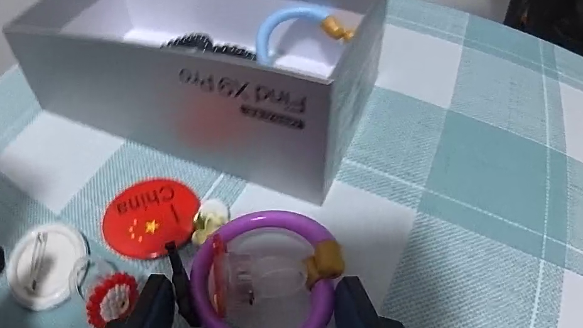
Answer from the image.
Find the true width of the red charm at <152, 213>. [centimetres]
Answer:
4.1 cm
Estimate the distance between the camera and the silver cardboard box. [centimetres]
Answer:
14.8 cm
